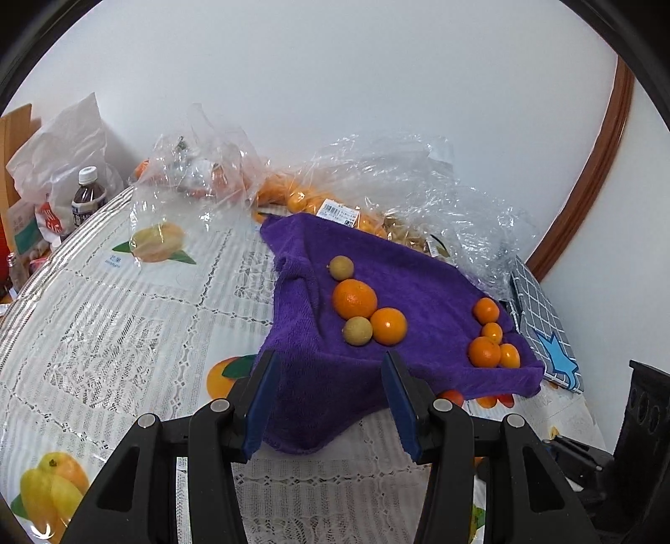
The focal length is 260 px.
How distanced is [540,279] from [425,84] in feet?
2.125

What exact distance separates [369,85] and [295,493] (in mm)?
517

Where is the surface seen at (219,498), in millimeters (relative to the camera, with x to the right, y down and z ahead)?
(-26, 49, 41)

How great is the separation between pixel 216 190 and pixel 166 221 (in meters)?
0.074

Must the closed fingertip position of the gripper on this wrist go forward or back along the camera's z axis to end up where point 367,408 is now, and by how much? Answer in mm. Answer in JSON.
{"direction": "forward", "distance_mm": 35}

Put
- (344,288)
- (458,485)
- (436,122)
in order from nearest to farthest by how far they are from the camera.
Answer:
(458,485)
(344,288)
(436,122)

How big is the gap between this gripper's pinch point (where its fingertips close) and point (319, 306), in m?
0.102

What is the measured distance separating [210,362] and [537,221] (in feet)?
2.628

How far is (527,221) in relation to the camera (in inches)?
12.16

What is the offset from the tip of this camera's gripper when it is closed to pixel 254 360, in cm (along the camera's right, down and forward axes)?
(-5.0, 1.1, 3.0)

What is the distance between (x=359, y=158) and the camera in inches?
15.76

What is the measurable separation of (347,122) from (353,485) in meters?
0.480

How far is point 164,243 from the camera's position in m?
0.208

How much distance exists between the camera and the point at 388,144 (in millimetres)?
395

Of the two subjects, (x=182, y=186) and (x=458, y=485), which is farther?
(x=182, y=186)

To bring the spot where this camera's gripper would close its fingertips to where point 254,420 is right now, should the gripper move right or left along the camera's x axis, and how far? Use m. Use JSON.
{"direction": "left", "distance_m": 0.026}

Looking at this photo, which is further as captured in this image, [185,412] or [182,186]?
[182,186]

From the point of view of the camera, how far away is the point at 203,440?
2.33 inches

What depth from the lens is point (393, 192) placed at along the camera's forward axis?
1.380ft

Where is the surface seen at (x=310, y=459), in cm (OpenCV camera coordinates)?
(-1.2, 9.9, 12.7)

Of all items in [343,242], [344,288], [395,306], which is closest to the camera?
[344,288]

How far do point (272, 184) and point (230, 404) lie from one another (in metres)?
0.367

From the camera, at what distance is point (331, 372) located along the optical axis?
143 millimetres

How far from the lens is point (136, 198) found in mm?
185

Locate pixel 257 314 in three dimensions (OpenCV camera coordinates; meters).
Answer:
(-0.059, 0.019, 0.201)

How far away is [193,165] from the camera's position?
0.243 m
